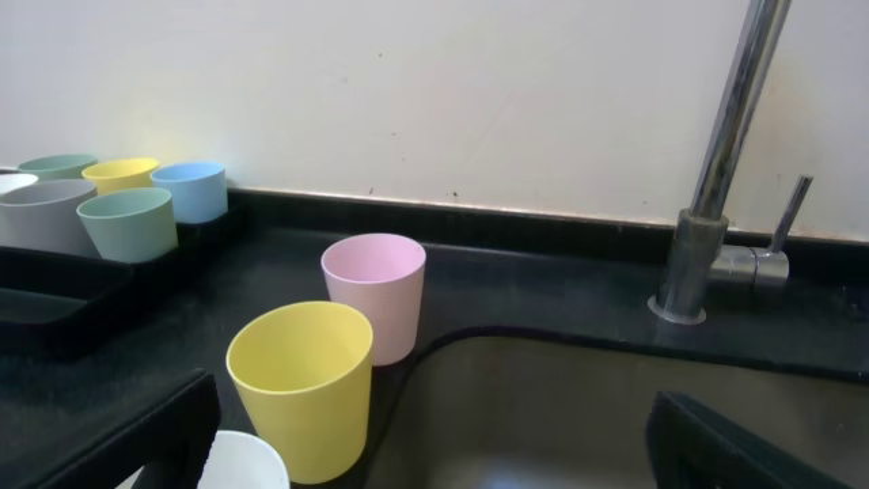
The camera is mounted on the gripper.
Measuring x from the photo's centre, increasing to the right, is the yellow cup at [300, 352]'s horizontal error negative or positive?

negative

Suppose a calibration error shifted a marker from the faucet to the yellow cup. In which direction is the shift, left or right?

left

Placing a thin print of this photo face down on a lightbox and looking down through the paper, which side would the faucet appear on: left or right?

left

